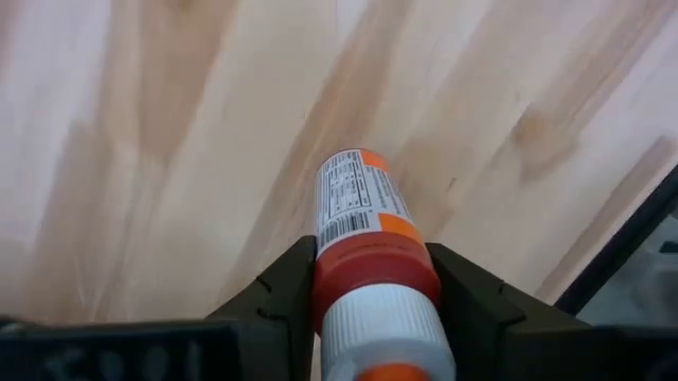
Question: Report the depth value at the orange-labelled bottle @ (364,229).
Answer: Around 0.084 meters

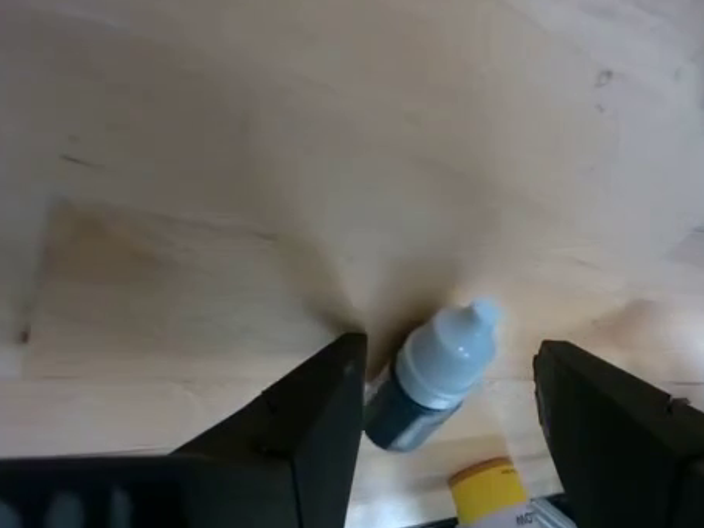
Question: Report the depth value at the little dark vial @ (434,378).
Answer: Around 0.101 meters

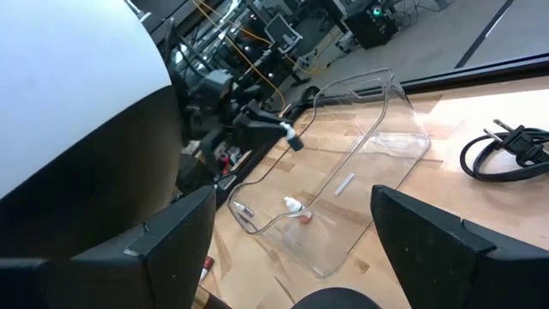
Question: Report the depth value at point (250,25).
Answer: Around 4.415 meters

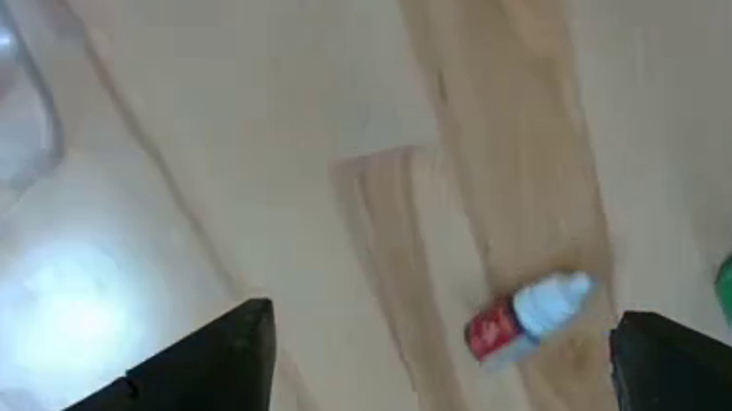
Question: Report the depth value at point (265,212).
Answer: Around 0.219 meters

